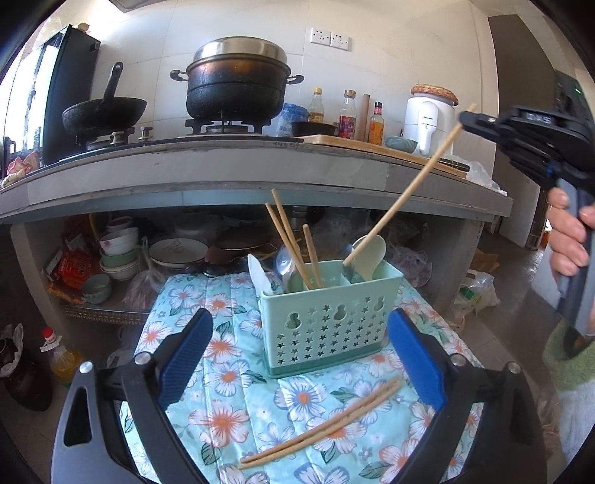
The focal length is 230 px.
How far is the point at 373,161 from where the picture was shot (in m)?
0.367

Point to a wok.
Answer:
[104, 114]

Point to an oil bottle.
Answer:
[60, 357]

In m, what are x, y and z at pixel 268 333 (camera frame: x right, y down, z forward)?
(-0.034, 0.093, 0.246)

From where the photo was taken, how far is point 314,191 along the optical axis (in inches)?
15.90

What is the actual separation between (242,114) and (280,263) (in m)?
0.381

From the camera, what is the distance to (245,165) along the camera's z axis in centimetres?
32.7

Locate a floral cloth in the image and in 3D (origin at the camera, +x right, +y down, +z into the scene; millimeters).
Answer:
[223,376], at (-98, 166, 259)

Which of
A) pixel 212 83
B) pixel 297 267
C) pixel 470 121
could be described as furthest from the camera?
pixel 212 83

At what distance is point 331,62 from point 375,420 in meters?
1.095

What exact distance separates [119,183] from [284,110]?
2.187ft

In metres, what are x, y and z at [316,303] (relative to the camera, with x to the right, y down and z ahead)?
(0.020, 0.058, 0.245)

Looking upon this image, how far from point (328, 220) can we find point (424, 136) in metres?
0.500

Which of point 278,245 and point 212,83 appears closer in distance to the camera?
point 212,83

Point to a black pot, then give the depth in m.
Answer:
(234, 89), 0.399 m

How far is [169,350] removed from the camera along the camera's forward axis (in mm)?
74

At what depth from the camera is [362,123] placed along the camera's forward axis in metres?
0.826

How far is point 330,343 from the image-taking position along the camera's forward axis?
28.2cm

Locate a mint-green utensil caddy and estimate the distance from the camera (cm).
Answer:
[327,317], 26.1 cm

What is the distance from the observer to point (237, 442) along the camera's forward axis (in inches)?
7.16

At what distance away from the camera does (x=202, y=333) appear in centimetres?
9.7

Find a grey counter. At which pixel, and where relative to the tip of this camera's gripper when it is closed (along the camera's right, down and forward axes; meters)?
(260, 175), offset (-0.057, -0.152, 0.209)

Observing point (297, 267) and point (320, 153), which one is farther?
point (320, 153)
